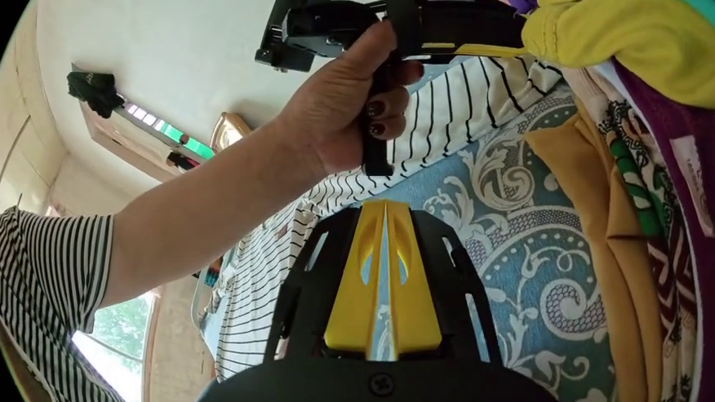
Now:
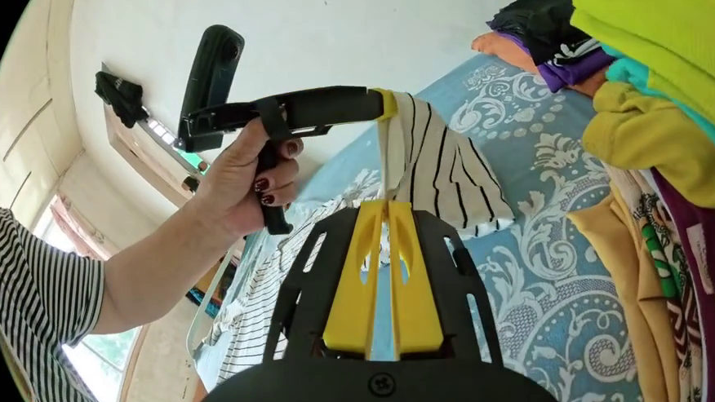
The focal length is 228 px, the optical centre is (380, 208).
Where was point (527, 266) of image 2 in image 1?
[478, 196]
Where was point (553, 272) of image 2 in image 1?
[506, 202]
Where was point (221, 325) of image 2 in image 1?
[219, 291]
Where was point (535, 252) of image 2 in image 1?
[487, 180]
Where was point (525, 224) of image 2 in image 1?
[478, 151]
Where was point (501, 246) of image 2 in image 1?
[452, 176]
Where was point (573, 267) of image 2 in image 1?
[529, 197]
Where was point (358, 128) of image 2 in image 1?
hidden
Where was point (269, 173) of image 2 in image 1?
moved
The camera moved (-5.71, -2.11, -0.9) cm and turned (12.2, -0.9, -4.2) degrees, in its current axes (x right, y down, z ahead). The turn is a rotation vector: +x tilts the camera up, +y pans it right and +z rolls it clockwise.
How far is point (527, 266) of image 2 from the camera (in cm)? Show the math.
In image 1: (478, 196)
Lens distortion: too large to triangulate
Depth ≈ 19.2 cm
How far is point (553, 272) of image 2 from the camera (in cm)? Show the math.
In image 1: (506, 202)
Lens distortion: too large to triangulate
Depth ≈ 16.8 cm
